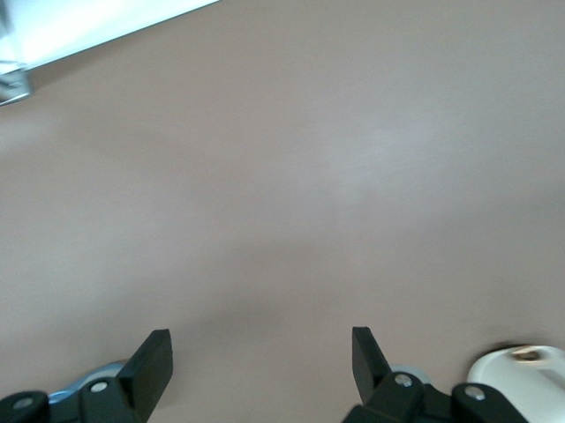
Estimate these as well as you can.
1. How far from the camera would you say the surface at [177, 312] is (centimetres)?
52.9 centimetres
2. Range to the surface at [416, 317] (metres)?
0.500 metres
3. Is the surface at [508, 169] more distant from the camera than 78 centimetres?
no
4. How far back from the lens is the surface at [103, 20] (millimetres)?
504 millimetres
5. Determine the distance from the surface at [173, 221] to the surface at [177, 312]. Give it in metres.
0.142 metres
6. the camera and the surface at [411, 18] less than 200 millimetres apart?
no
